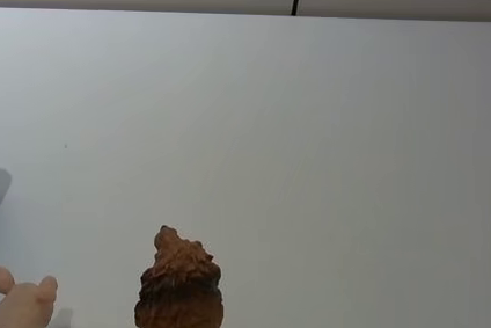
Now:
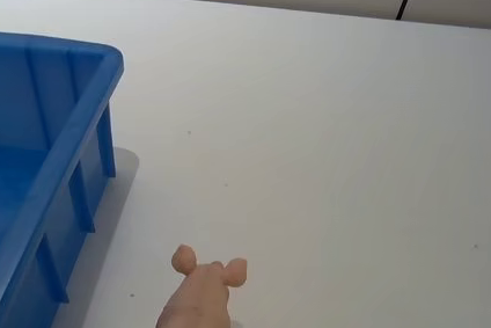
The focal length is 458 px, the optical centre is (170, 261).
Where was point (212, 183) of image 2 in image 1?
[81, 196]
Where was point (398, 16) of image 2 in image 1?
[293, 12]
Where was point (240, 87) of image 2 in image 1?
[124, 96]
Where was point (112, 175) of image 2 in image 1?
out of view
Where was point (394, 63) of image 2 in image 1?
[280, 59]
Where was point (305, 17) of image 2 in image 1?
[199, 20]
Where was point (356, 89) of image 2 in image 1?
[238, 89]
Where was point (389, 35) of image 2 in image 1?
[280, 32]
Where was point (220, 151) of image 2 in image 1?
[94, 162]
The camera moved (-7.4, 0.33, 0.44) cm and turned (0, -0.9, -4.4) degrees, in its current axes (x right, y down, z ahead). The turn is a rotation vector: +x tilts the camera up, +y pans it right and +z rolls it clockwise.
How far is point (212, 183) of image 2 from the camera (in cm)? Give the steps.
Same point in image 1: (81, 196)
Lens distortion: small
With the camera's turn undone = (81, 196) rotated by (0, 0.9, 4.4) degrees = (94, 190)
Parallax in x = 94 - 212 = -118 px
Pixels from centre = 94 - 170 = -76 px
Depth = (focal length · move right - pixels from centre · move ahead) / parallax = (458 · (-7.4) - (-76) · 0.44) / (-118) = (-3389.2 - (-33.44)) / (-118) = -3355.76 / (-118) = 28.4 cm
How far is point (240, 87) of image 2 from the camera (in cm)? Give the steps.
Same point in image 1: (124, 96)
Lens distortion: small
With the camera's turn undone = (124, 96) rotated by (0, 0.9, 4.4) degrees = (144, 93)
Parallax in x = 144 - 240 = -96 px
Pixels from centre = 144 - 170 = -26 px
Depth = (focal length · move right - pixels from centre · move ahead) / parallax = (458 · (-7.4) - (-26) · 0.44) / (-96) = (-3389.2 - (-11.44)) / (-96) = -3377.76 / (-96) = 35.2 cm
